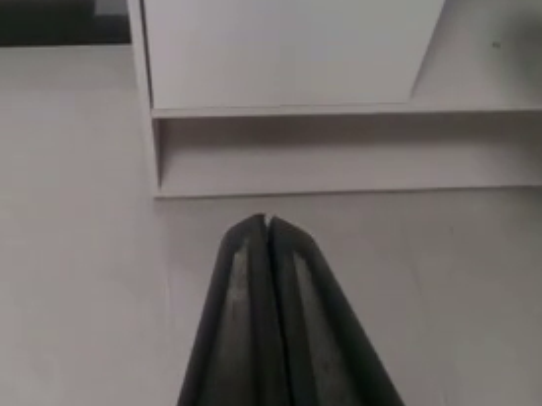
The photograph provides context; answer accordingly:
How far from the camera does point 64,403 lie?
0.565m

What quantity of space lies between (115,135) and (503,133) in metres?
0.443

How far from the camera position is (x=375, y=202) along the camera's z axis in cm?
73.7

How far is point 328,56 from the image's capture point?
22.25 inches

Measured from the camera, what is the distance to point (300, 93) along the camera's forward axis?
59.5cm

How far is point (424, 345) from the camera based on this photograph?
640 millimetres

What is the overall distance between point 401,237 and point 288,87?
0.224 m

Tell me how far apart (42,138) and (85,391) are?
0.308 metres

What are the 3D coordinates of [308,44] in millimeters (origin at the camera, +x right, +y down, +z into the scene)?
(28, -128, 552)

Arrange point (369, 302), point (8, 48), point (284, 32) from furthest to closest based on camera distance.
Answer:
point (8, 48), point (369, 302), point (284, 32)

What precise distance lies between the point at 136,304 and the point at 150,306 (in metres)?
0.014

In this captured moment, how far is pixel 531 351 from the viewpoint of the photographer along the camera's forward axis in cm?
65.0

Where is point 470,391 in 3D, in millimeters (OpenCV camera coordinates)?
(186, 178, 618)

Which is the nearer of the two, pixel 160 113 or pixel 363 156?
pixel 160 113

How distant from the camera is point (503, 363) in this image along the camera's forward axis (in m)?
0.639

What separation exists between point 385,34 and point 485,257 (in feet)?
0.928

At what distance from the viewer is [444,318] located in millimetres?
660

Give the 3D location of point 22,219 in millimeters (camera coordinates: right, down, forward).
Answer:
(-265, 17, 672)

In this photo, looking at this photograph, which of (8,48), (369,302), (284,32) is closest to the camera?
(284,32)

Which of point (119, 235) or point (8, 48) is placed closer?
point (119, 235)

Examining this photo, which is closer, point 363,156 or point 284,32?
point 284,32

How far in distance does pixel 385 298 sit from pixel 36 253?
14.16 inches

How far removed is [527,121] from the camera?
782 millimetres
